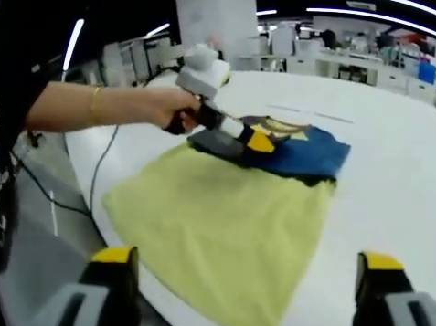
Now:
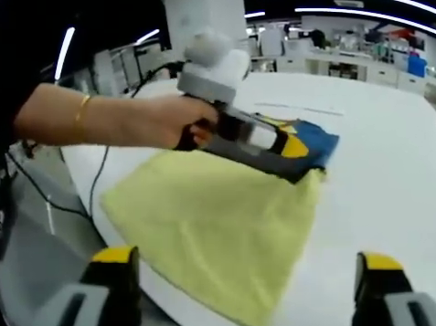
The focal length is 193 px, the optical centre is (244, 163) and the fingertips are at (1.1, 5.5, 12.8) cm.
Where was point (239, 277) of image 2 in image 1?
[242, 288]
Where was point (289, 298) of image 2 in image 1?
[292, 314]
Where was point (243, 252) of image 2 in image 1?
[248, 263]
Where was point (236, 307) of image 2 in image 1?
[238, 320]
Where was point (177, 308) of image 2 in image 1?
[178, 315]
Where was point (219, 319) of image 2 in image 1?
out of view
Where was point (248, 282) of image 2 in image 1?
[251, 294]
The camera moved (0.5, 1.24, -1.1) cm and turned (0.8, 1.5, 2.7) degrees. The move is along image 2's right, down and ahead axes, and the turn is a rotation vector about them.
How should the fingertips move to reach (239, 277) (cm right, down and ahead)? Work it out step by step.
In image 1: (242, 288)
Lens distortion: too large to triangulate
Depth by eye ≈ 18.0 cm
Right of the camera ≈ -0.5 cm
Down from the camera ≈ 12.2 cm
Offset = (right, down, depth) - fingertips = (-0.5, 12.2, 18.0) - (1.1, 5.5, 12.8) = (-1.6, 6.7, 5.2) cm
Between the fingers? no
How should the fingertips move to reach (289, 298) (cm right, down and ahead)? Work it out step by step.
In image 1: (292, 314)
Lens distortion: too large to triangulate
Depth by eye ≈ 15.3 cm
Right of the camera ≈ 4.4 cm
Down from the camera ≈ 13.4 cm
Offset = (right, down, depth) - fingertips = (4.4, 13.4, 15.3) - (1.1, 5.5, 12.8) = (3.3, 7.9, 2.5) cm
Between the fingers? no
